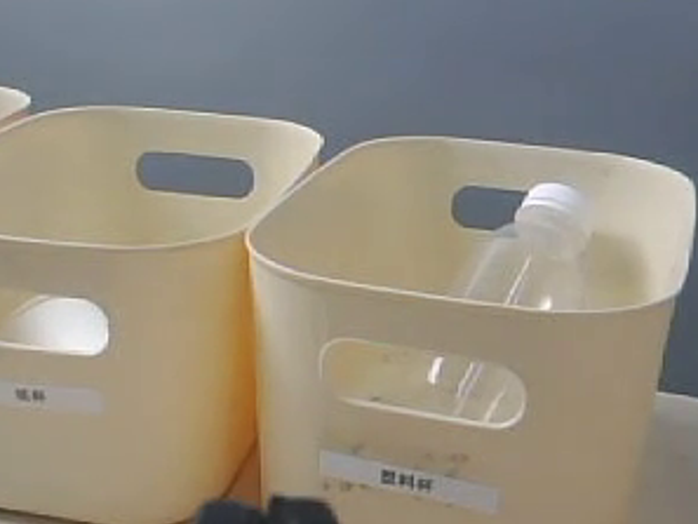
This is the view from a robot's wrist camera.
nearer the camera? the surface at (125, 337) or the surface at (52, 193)
=> The surface at (125, 337)
Estimate how far from the lens the surface at (525, 205) is.
=> 633 mm
Check whether the distance from the camera to the surface at (252, 313) exceeds 1000 mm.
=> No
Tell me how far into the scene the surface at (567, 489) sits, measured from the camera.
=> 443 mm
Give me the depth of the surface at (398, 170).
=> 654 mm
